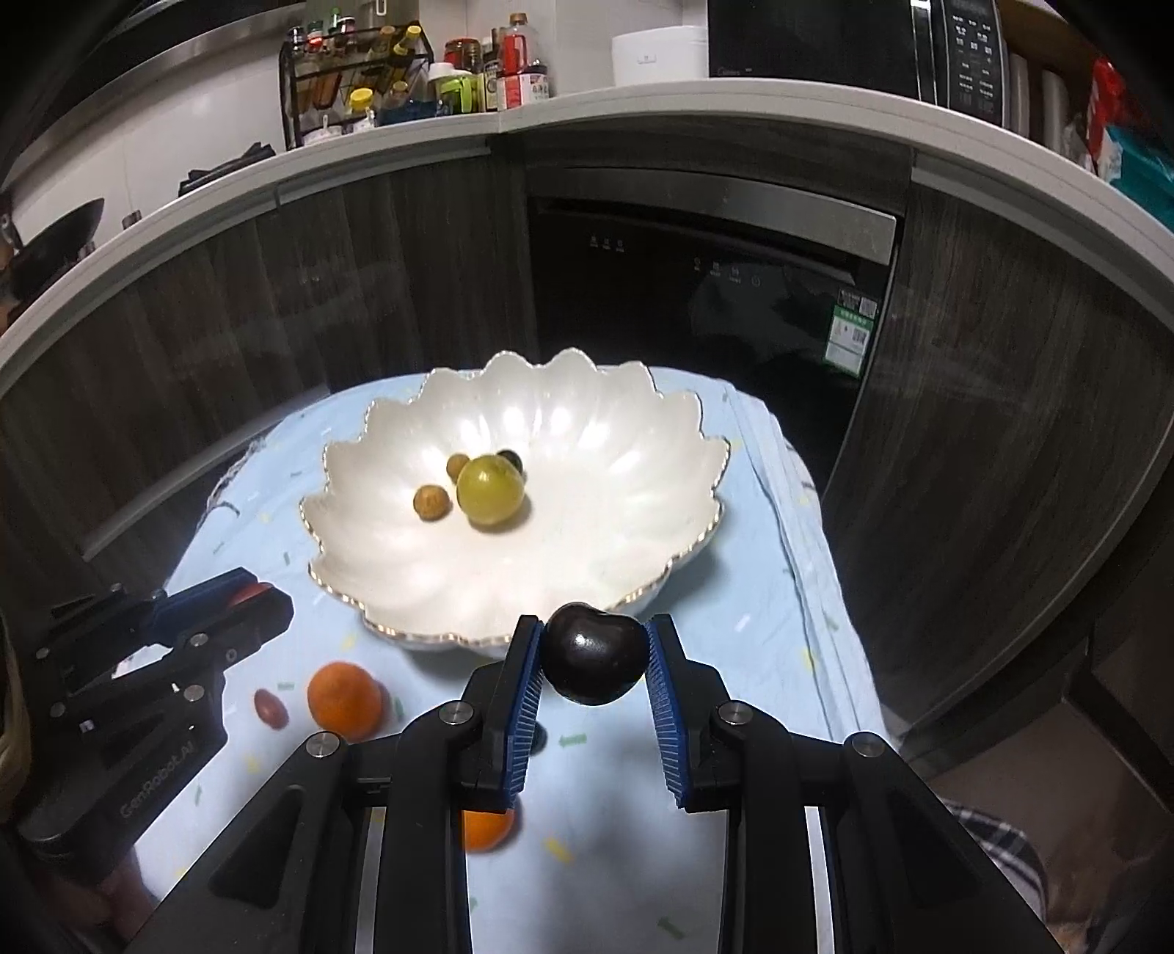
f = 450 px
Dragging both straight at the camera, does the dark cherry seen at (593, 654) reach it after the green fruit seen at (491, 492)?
no
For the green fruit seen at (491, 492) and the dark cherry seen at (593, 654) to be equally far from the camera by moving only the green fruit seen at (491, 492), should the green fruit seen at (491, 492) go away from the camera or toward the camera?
toward the camera
